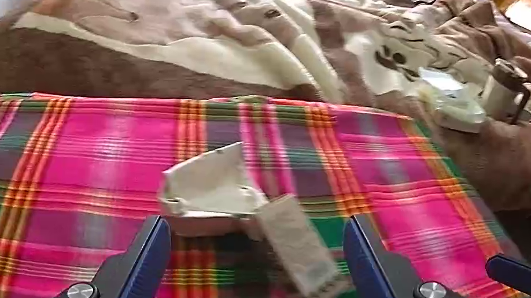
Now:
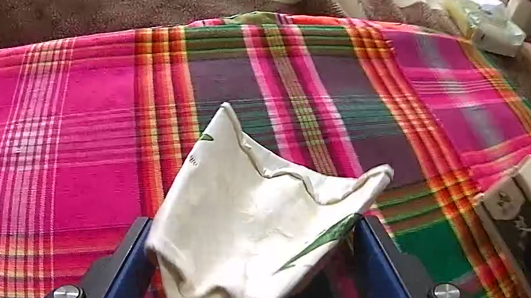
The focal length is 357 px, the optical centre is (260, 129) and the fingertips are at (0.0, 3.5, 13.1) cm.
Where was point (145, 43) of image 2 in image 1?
[181, 107]
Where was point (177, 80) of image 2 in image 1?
[198, 129]
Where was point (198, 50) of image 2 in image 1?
[212, 114]
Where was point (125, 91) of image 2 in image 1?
[168, 131]
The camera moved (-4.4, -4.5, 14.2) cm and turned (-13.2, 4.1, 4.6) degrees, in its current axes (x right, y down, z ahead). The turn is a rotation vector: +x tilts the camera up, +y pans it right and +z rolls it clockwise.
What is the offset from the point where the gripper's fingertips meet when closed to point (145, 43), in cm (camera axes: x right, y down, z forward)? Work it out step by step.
Match in image 1: (181, 107)
Lens distortion: too large to triangulate
Estimated depth ≈ 20.0 cm
Right of the camera ≈ -6.8 cm
Down from the camera ≈ -5.1 cm
From the fingertips = (right, down, depth) − fingertips = (-6.8, -5.1, 20.0) − (0.0, 3.5, 13.1) = (-6.8, -8.6, 6.9) cm
Between the fingers? no
